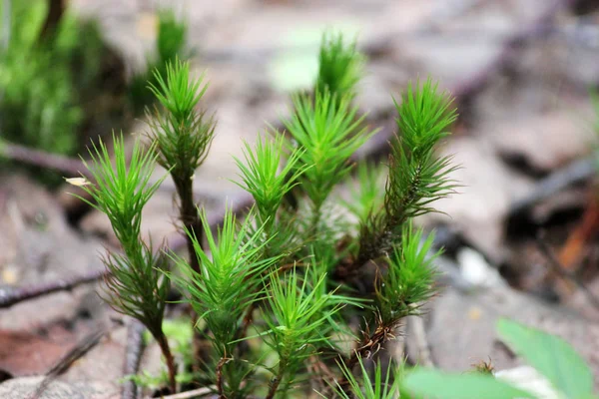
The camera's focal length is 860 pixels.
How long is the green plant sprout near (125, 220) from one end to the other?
62 millimetres
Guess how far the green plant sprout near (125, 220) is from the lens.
198 millimetres
